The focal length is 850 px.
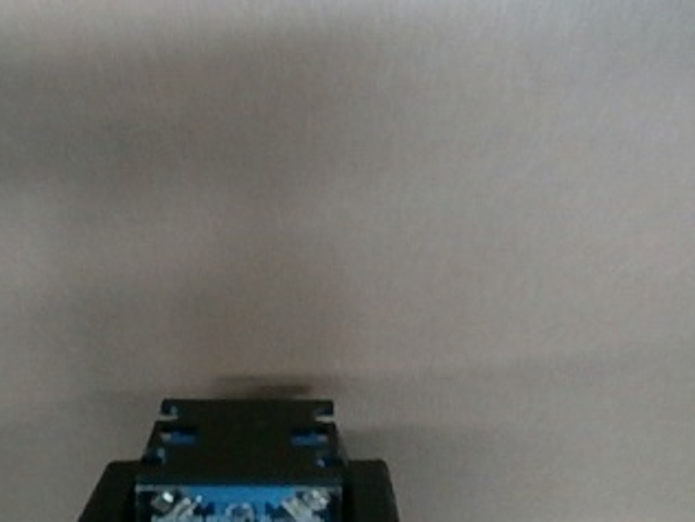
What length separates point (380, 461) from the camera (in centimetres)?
16.0

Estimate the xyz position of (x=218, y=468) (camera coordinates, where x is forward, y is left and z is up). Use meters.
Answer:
(0.144, 0.022, -0.035)

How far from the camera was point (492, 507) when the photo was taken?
180 millimetres

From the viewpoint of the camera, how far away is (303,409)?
16.2cm

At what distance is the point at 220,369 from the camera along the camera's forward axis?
16.8cm

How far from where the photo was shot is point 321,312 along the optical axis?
166 mm

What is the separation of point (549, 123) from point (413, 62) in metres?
0.028

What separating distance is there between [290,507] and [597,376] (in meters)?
0.069

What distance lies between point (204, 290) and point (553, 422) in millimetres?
74

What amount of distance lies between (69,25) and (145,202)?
1.38 inches

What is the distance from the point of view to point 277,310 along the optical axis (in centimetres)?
16.5

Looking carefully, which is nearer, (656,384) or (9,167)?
(9,167)

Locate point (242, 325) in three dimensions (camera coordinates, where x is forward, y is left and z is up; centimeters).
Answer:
(16.6, 2.1, -1.2)

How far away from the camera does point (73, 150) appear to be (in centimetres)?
15.3

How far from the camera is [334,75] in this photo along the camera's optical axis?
0.152 meters

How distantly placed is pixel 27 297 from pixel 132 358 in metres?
0.024

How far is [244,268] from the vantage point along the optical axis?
0.162 metres

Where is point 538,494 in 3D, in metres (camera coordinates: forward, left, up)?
(0.180, -0.039, -0.048)

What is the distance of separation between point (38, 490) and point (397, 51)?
0.114 metres
